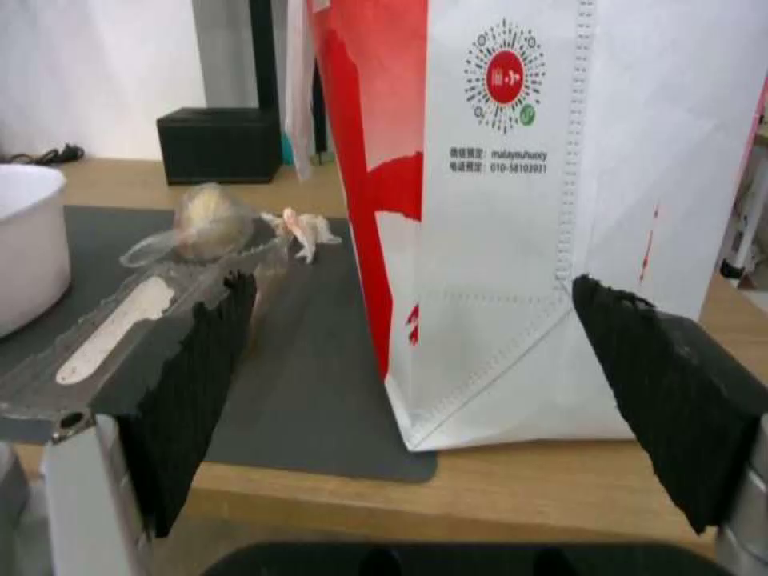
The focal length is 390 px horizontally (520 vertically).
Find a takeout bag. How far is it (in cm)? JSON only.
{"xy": [520, 201], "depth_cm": 23.5}
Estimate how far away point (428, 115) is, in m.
0.23
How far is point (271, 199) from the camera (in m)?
0.70
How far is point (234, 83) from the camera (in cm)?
96.8
